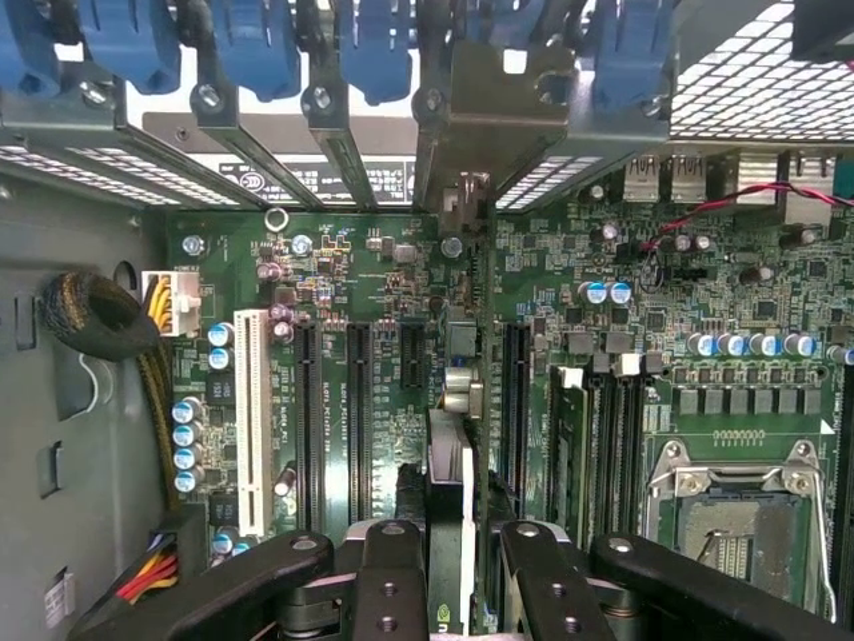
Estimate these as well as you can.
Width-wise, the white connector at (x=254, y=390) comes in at 1.3 centimeters.
